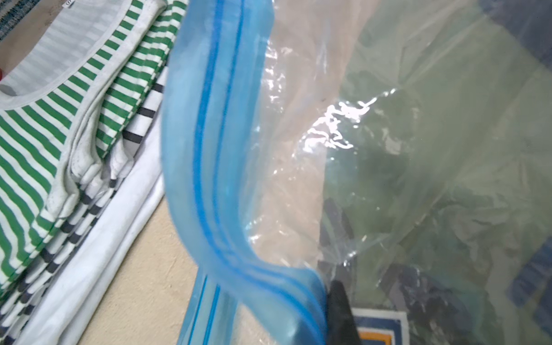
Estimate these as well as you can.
(1) Would you say pixel (144, 130) is behind pixel (318, 201), depth-wise, from the camera's view?
A. No
B. Yes
Solution: B
(2) For pixel (397, 327) and pixel (35, 170), whose distance to the camera is larger?
A. pixel (35, 170)
B. pixel (397, 327)
Solution: A
(3) What's the distance between pixel (397, 327) and pixel (144, 130)?
A. 1935 millimeters
B. 430 millimeters
C. 203 millimeters
D. 912 millimeters
Solution: C
(4) Pixel (22, 228) vs pixel (298, 302), which is nearer the lens?
A. pixel (298, 302)
B. pixel (22, 228)
Solution: A
